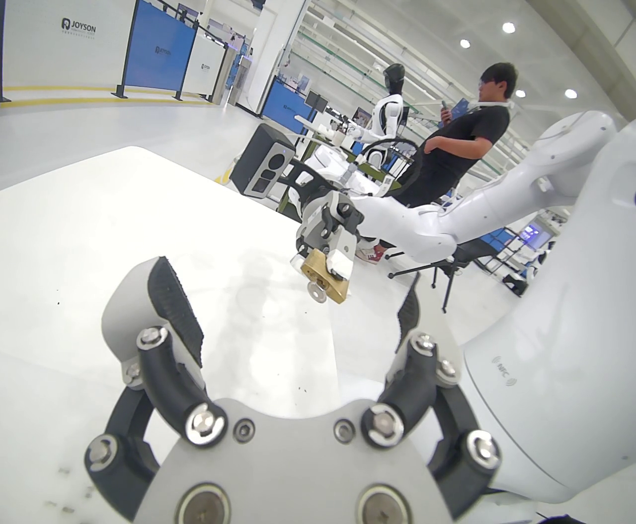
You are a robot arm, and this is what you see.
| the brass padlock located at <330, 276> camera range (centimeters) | 19.4 |
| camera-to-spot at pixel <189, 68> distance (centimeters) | 358.4 |
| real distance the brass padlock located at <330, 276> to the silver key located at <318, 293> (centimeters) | 2.1 |
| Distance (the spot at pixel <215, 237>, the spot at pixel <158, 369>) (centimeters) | 46.2 |
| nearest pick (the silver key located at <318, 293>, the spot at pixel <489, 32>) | silver key located at <318, 293> |
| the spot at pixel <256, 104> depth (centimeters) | 510.4 |
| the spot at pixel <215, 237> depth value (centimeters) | 49.7 |
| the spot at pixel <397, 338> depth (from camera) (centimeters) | 172.0 |
